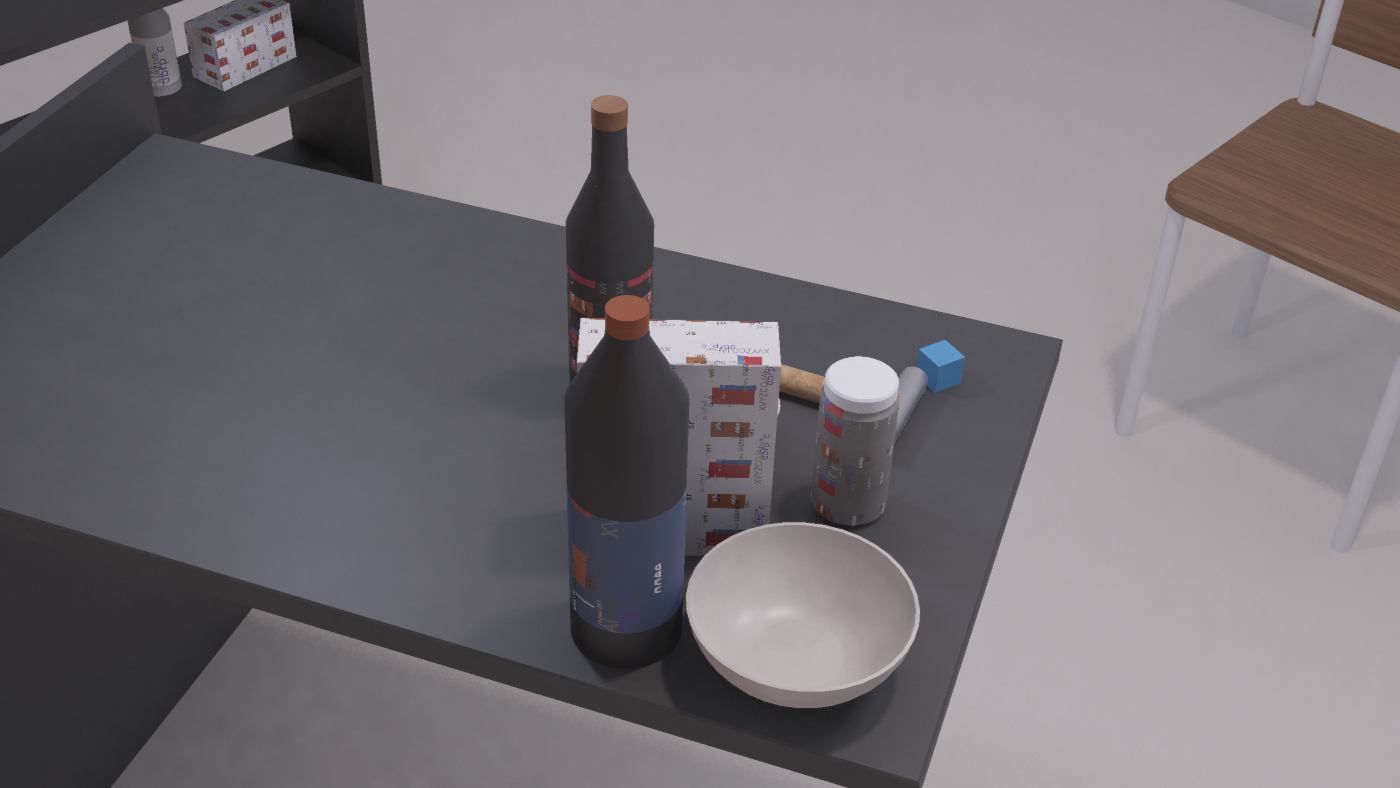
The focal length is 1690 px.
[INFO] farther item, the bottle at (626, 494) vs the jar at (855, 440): the jar
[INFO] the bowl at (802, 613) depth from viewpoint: 1.35 metres
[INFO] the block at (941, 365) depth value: 1.56 metres
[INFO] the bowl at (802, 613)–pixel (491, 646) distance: 0.25 metres
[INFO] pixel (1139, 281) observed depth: 3.10 metres
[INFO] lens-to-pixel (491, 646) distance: 1.32 metres
